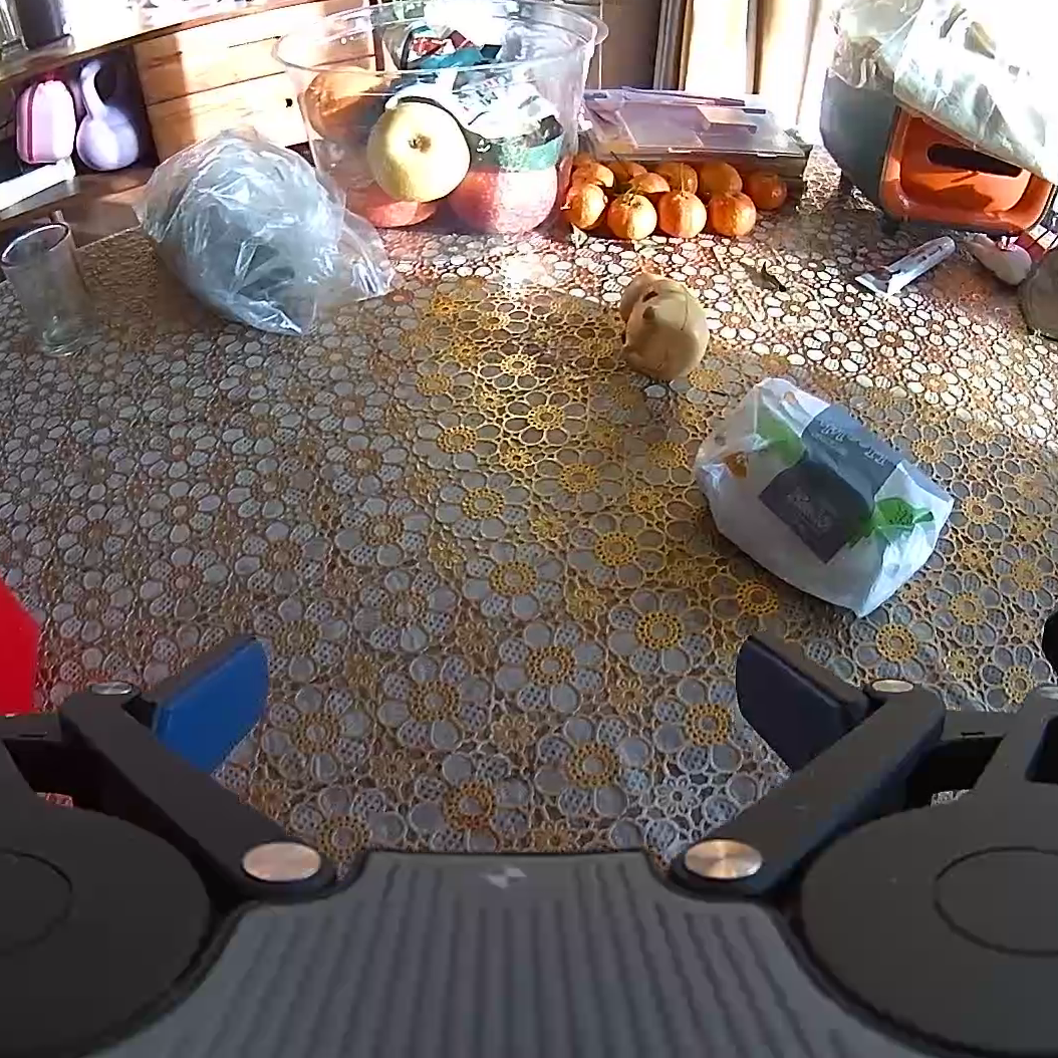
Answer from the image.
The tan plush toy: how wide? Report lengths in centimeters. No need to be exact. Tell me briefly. Looks like 4 cm.
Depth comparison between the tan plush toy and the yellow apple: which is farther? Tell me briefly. The yellow apple, I'd say.
